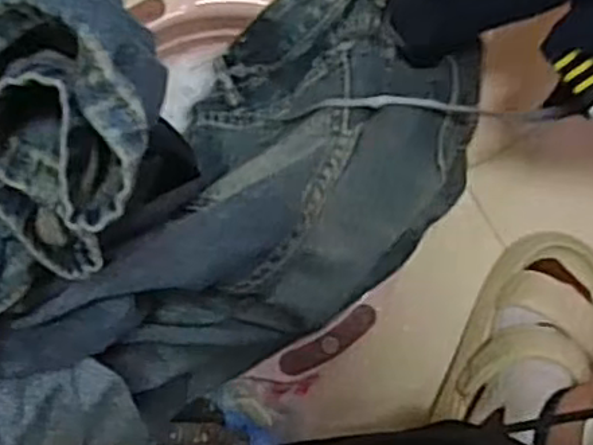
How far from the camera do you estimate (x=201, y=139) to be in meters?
0.659

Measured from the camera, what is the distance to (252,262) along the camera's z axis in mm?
472

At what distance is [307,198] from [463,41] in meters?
0.197

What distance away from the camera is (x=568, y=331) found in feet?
2.193

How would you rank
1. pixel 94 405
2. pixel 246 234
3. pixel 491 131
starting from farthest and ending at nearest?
pixel 491 131, pixel 246 234, pixel 94 405

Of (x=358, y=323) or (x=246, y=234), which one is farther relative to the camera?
(x=358, y=323)

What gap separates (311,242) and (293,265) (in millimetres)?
18

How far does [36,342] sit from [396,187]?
0.288 metres

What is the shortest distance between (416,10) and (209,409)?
1.179ft

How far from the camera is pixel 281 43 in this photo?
63.4 centimetres

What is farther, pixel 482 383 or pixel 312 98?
pixel 482 383

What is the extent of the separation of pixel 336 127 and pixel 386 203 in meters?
0.061

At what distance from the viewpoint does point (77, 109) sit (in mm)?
243

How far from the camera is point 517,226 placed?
73.0cm

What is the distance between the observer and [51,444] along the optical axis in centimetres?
36.7

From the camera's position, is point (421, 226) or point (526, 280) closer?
point (421, 226)

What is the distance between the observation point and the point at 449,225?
0.724 meters

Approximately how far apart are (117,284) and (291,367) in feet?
0.854

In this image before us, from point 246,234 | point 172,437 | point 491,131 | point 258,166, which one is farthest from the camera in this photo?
point 491,131

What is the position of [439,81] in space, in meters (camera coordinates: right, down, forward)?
(0.096, -0.097, 0.596)

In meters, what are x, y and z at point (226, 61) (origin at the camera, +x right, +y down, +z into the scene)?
(-0.059, -0.133, 0.675)

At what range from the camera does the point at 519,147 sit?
2.366ft

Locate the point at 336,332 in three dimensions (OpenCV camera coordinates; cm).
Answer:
(2.9, 8.4, 62.1)
